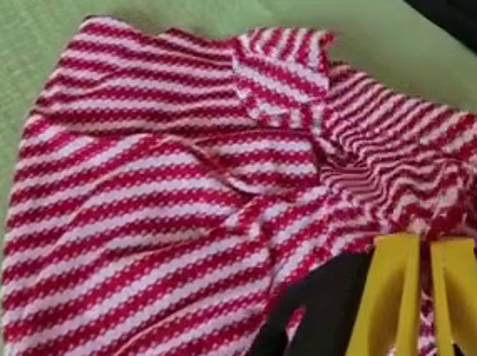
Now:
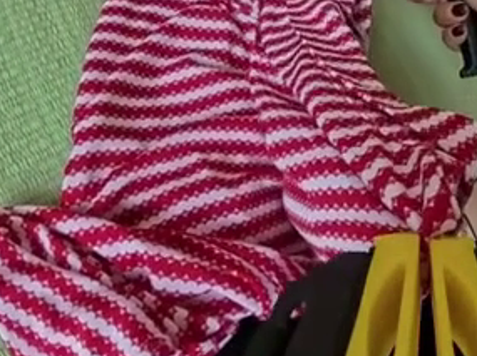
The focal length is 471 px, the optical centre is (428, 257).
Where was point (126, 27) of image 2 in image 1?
[37, 235]
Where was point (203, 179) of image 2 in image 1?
out of view
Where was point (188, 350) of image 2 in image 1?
out of view
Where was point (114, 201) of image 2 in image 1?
out of view
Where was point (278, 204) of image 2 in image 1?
out of view
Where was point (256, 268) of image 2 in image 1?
out of view
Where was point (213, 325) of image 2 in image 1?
out of view
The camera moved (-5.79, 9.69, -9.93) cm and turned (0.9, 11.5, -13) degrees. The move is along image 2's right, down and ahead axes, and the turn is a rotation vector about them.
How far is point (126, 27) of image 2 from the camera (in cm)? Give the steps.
Match in image 1: (37, 235)
Lens distortion: too large to triangulate
Depth by eye ≈ 28.2 cm
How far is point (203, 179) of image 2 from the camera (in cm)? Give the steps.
Match in image 1: out of view, so can't triangulate
Depth by eye ≈ 27.7 cm
